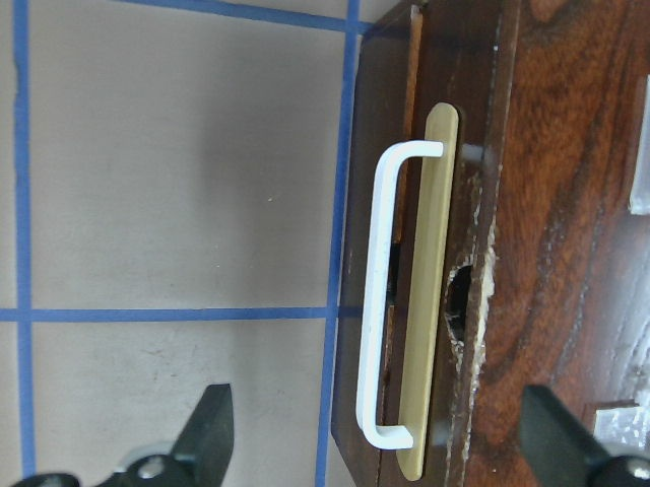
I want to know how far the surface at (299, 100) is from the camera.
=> 381 millimetres
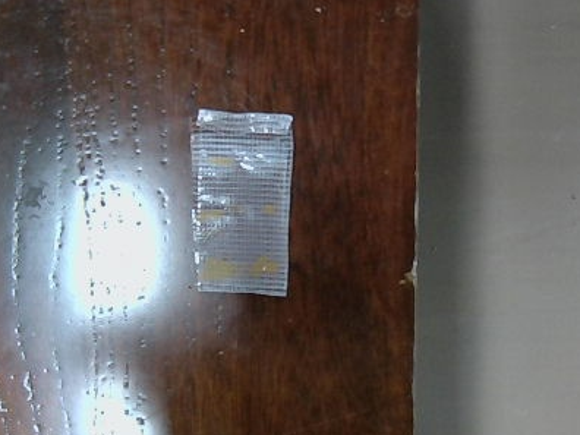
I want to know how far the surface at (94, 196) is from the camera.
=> 226 millimetres
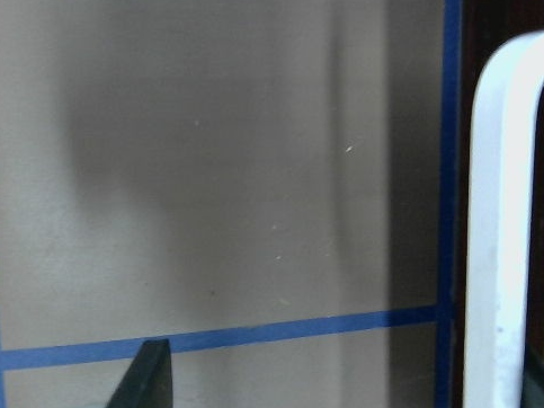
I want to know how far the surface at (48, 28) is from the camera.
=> 233 millimetres
